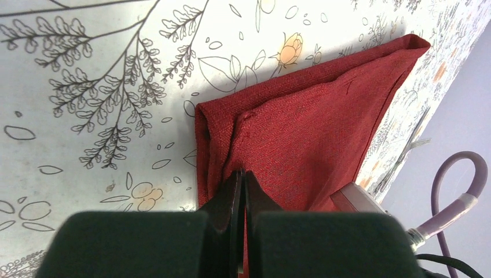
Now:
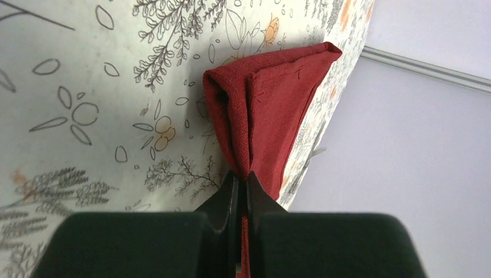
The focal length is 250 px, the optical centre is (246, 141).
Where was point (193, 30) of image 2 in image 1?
[150, 98]
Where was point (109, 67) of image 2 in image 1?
[46, 168]
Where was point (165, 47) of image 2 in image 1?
[116, 127]
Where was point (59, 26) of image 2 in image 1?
out of view
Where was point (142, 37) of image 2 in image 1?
[77, 130]
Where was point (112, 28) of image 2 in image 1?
[33, 137]
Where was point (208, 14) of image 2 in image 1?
[168, 75]
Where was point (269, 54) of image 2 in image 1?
[285, 82]
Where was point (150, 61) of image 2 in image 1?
[99, 146]
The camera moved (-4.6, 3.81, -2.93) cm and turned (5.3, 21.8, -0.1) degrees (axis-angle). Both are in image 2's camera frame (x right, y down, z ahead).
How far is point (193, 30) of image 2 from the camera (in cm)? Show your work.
Match in image 1: (150, 98)
Lens distortion: small
With the camera's turn undone = (150, 98) rotated by (-5.3, -21.8, 0.1) degrees = (17, 113)
Parallax in x = 17 - 193 = -176 px
Pixels from centre = 17 - 246 = -229 px
Depth = (focal length * move right - pixels from centre * move ahead) / parallax = (250 * (-4.6) - (-229) * (-2.93)) / (-176) = (-1150 - 670.97) / (-176) = -1820.97 / (-176) = 10.3 cm
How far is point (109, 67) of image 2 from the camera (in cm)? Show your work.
Match in image 1: (46, 168)
Lens distortion: small
With the camera's turn undone = (46, 168) rotated by (-5.3, -21.8, 0.1) degrees = (-204, 215)
Parallax in x = -204 - 109 = -313 px
Pixels from centre = -204 - 246 = -450 px
Depth = (focal length * move right - pixels from centre * move ahead) / parallax = (250 * (-4.6) - (-450) * (-2.93)) / (-313) = (-1150 - 1318.5) / (-313) = -2468.5 / (-313) = 7.9 cm
